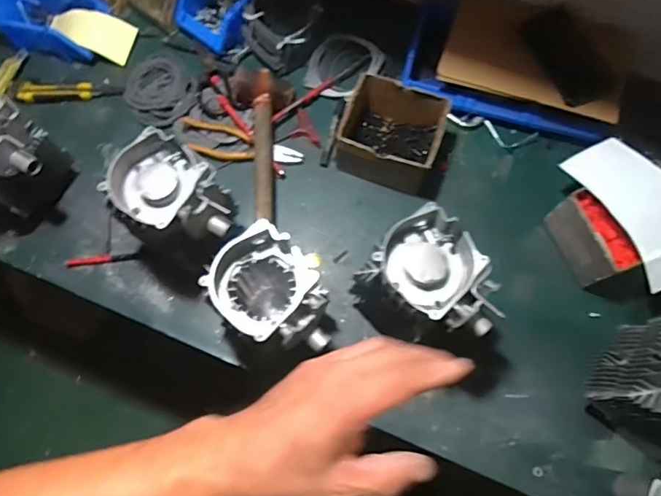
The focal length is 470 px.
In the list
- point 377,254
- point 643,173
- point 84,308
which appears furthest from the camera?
point 84,308

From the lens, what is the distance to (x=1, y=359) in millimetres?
1347

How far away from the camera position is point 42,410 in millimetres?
1349

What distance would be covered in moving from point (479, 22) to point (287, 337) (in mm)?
699

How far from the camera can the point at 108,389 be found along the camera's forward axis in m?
1.434

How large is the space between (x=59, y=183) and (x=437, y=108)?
64.0 centimetres

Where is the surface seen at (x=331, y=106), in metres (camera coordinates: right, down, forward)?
(0.001, -0.256, 0.860)

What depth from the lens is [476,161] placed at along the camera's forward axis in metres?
0.824

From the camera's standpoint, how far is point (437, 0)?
2.641 feet

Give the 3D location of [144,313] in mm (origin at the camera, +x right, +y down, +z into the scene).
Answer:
(-289, 102, 734)

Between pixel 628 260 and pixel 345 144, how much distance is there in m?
0.449

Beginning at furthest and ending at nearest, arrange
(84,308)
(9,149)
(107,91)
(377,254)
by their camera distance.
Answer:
(84,308) → (107,91) → (9,149) → (377,254)

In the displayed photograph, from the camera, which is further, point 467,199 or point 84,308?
point 84,308

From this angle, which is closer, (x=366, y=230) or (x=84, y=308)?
(x=366, y=230)

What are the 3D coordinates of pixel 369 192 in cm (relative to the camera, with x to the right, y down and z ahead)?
(6.5, -9.4, 80.0)

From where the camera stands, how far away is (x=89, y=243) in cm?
77.4

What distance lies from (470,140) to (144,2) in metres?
0.622

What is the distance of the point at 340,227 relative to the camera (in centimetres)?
78.8

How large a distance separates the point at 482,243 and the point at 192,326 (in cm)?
48.1

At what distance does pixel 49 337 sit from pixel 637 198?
4.846ft

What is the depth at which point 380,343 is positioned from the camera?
0.340 metres

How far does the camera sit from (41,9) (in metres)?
0.896

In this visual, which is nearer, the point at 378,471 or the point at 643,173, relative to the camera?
the point at 378,471
